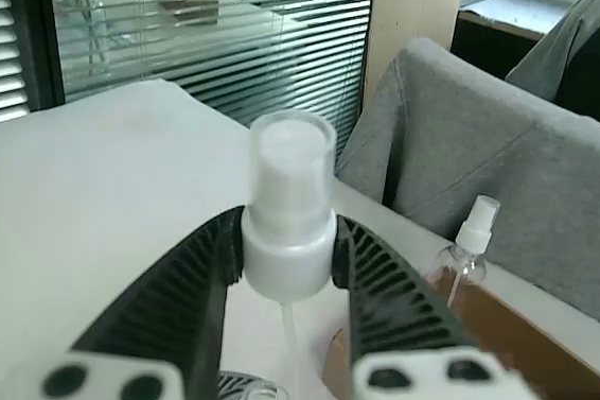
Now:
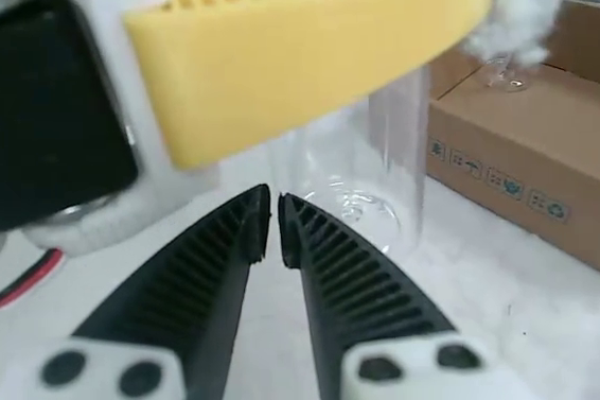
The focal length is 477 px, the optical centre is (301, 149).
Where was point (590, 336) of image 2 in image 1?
out of view
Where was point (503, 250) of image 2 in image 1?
out of view
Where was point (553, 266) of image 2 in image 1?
out of view
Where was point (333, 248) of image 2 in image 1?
on the gripper
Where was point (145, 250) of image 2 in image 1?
out of view
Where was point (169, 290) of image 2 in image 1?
on the gripper
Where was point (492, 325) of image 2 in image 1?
out of view
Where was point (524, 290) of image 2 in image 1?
out of view
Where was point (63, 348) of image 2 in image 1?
on the gripper
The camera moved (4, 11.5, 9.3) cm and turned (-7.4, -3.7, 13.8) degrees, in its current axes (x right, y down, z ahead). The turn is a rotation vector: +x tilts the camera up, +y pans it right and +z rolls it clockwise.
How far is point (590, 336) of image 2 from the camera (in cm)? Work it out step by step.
In image 1: out of view, so can't triangulate
Estimated depth: about 21.4 cm
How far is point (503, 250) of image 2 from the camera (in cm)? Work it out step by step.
In image 1: out of view, so can't triangulate
Estimated depth: about 25.3 cm
